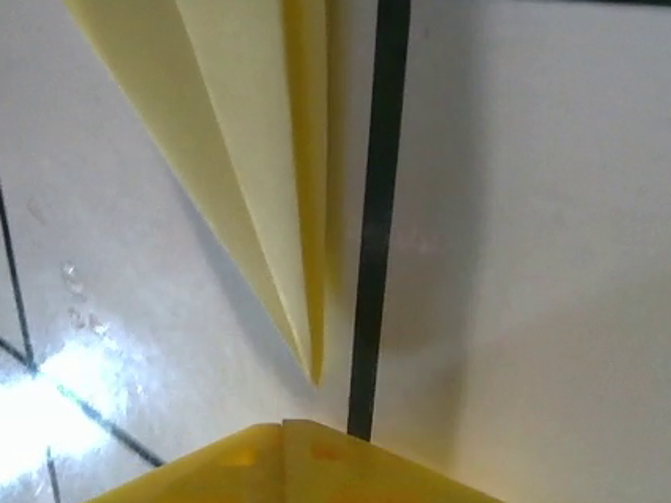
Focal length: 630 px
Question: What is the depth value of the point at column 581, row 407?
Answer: 7.0 cm

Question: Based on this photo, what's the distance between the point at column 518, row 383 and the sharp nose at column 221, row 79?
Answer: 5.2 cm

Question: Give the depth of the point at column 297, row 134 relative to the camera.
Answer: 7.9 cm

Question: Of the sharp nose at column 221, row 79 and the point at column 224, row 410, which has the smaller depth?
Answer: The sharp nose at column 221, row 79

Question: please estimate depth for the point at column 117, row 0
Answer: 9.0 cm

